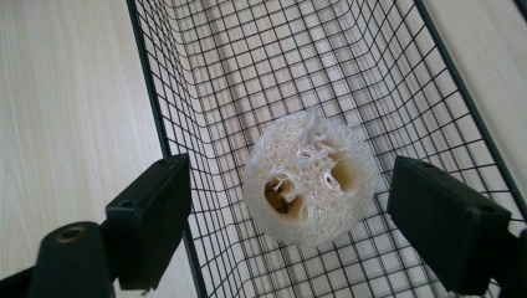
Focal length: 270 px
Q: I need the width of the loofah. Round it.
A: 6 centimetres
